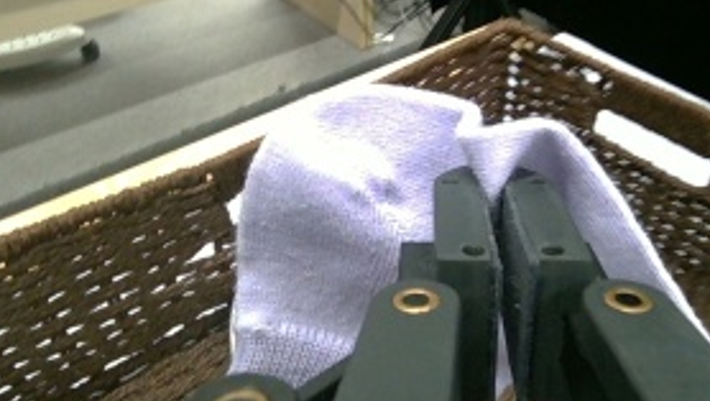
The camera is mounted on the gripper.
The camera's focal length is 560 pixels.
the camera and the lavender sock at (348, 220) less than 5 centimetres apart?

No.

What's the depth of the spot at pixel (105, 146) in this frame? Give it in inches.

62.0 inches.

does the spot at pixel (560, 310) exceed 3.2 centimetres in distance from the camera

Yes.

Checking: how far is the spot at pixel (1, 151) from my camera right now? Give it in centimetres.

158.5 centimetres.

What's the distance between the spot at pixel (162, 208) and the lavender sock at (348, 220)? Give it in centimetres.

19.9 centimetres.

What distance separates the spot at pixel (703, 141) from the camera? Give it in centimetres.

29.5 centimetres.

